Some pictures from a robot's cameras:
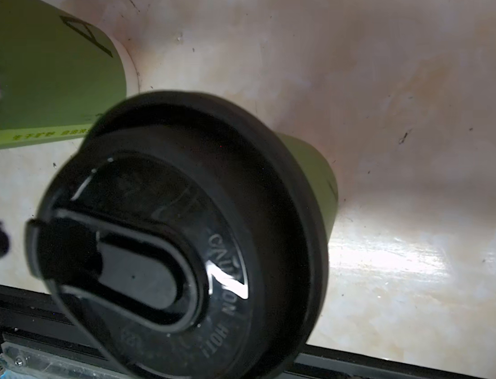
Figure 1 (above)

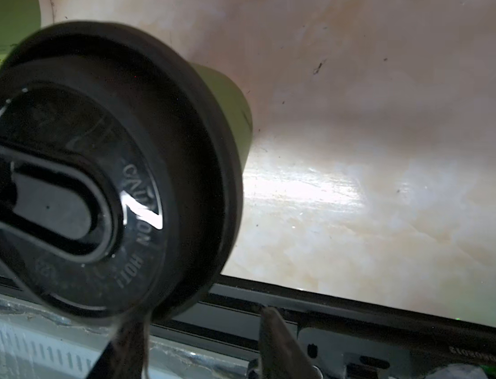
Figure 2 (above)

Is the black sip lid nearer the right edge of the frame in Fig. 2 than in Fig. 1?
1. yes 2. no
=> 2
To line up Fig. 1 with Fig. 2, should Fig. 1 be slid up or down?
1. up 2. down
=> 1
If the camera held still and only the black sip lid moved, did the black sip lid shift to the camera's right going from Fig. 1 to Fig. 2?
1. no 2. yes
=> 1
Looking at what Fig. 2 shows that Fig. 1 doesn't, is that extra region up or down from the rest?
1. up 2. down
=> 2
